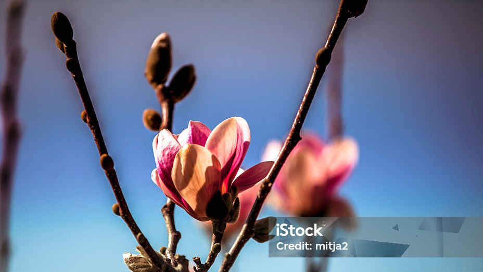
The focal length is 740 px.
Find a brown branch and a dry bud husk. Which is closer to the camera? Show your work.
Brown branch: pixel (101, 143), depth ≈ 33.3 cm
Dry bud husk: pixel (159, 60), depth ≈ 38.5 cm
Depths: 33.3 < 38.5
Answer: brown branch
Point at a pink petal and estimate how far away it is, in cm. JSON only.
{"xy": [196, 176], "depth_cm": 35.5}
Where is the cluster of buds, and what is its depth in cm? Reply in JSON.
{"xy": [162, 76], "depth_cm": 39.0}
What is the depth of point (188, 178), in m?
0.355
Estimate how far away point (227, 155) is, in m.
0.368
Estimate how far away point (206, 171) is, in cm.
35.6
